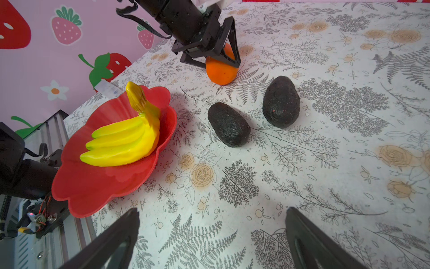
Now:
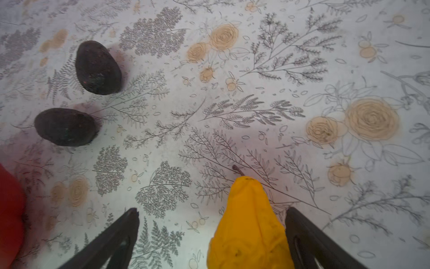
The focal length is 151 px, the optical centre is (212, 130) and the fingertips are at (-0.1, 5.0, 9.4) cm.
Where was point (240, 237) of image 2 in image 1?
out of view
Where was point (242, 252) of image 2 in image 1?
out of view
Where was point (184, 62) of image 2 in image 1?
[372, 154]
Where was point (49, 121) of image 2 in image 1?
[223, 111]
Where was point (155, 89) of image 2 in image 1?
[321, 153]
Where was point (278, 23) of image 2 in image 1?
out of view
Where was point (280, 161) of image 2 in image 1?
out of view
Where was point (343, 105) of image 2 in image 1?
out of view
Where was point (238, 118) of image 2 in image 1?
out of view
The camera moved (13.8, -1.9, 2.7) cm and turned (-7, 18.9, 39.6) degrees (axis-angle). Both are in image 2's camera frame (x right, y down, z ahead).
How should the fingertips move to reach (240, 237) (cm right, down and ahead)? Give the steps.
Same point in image 1: out of view, so can't triangulate
Estimated depth ≈ 9.2 cm
Right of the camera ≈ 1.7 cm
Down from the camera ≈ 6.1 cm
Offset = (right, down, depth) - fingertips = (1.7, 6.1, 9.2) - (-0.1, 5.0, 9.4) = (1.8, 1.1, -0.2) cm
Between the fingers? yes
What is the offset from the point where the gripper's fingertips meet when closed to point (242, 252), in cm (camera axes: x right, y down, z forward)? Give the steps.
Same point in image 1: out of view, so can't triangulate
Estimated depth ≈ 8.7 cm
Right of the camera ≈ 1.8 cm
Down from the camera ≈ 6.6 cm
Offset = (right, down, depth) - fingertips = (1.8, 6.6, 8.7) - (-0.1, 5.0, 9.4) = (1.9, 1.6, -0.7) cm
Between the fingers? maybe
